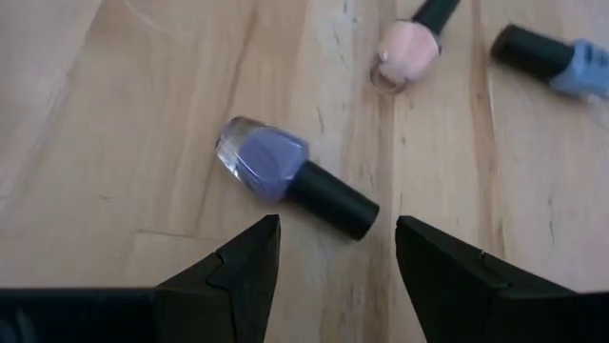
Q1. I want to know the distance between the gripper fingertips and the purple nail polish bottle at (x=263, y=153).
Options: 0.124 metres | 0.020 metres | 0.037 metres | 0.068 metres
A1. 0.037 metres

Q2. I want to know the distance between the gripper fingertips and the black cap at (x=318, y=191).
Options: 0.049 metres | 0.014 metres | 0.026 metres
A2. 0.014 metres

Q3. I want to know the distance between the gripper fingertips and the pale pink nail polish bottle at (x=409, y=47).
Options: 0.088 metres | 0.047 metres
A3. 0.088 metres

